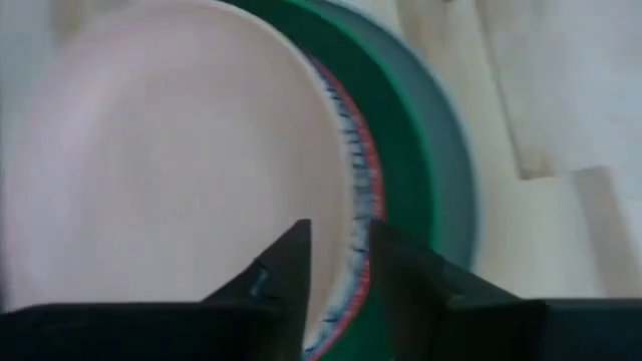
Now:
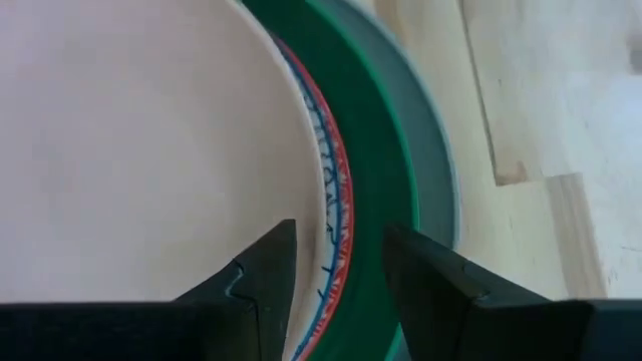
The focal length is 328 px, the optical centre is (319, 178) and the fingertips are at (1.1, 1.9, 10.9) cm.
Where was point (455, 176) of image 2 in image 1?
[477, 173]
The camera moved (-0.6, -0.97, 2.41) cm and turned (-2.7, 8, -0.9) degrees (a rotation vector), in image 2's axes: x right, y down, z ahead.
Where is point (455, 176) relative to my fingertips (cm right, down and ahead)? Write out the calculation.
Match in image 1: (477, 173)
Lens distortion: small
With the camera's turn undone = (477, 173) rotated by (2.7, -8, 0.9) degrees = (424, 160)
Parallax in x = 424 - 455 = -31 px
Pixels from centre = 424 - 319 = 105 px
Depth = (focal length * move right - pixels from centre * move ahead) / parallax = (328 * (-0.6) - 105 * 2.41) / (-31) = (-196.8 - 253.05) / (-31) = -449.85 / (-31) = 14.5 cm
Right of the camera = (x - centre x) * depth / focal length = (455 - 319) * 14.5 / 328 = 6.0 cm
Down from the camera = (y - centre y) * depth / focal length = (176 - 178) * 14.5 / 328 = -0.1 cm
From the fingertips = (right, down, depth) - fingertips = (6.0, -0.1, 14.5) - (1.1, 1.9, 10.9) = (4.9, -2.0, 3.6) cm
Between the fingers? no
